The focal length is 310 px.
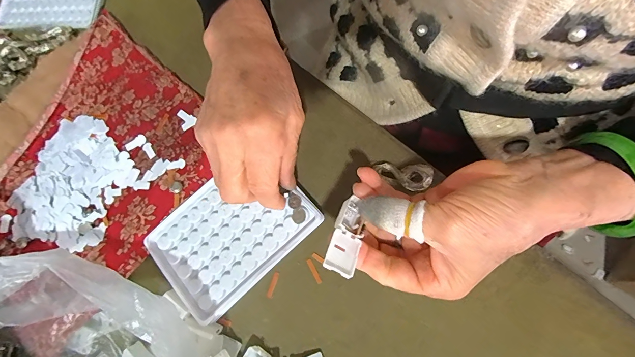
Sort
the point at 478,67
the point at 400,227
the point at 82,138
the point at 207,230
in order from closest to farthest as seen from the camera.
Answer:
the point at 400,227 → the point at 478,67 → the point at 207,230 → the point at 82,138

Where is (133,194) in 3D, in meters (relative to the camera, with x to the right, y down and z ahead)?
(-0.172, 0.015, 0.292)

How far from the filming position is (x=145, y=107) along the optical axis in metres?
0.312

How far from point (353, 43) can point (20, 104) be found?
1.128ft

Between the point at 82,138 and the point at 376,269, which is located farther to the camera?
the point at 82,138

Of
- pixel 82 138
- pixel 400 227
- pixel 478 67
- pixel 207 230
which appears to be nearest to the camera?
pixel 400 227

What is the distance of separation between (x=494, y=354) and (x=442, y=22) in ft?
0.813

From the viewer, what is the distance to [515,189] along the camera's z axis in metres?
0.178

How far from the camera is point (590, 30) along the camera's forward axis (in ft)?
0.520

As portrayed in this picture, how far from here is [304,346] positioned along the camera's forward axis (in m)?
0.250

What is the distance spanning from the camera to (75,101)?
0.326 m

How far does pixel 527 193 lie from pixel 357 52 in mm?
237

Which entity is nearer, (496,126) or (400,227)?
(400,227)

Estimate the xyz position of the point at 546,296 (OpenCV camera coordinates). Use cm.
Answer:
(17.3, 9.0, 23.2)

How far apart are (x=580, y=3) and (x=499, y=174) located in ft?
0.300

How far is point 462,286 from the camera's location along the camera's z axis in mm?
189

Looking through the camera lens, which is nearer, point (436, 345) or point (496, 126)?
point (436, 345)

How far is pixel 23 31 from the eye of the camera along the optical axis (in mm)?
357

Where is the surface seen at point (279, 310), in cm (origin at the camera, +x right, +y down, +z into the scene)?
(-3.2, 11.1, 25.9)

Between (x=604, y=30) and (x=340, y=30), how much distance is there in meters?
0.262

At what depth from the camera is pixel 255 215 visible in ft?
0.878

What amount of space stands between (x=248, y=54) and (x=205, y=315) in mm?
202

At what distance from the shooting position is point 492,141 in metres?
0.298
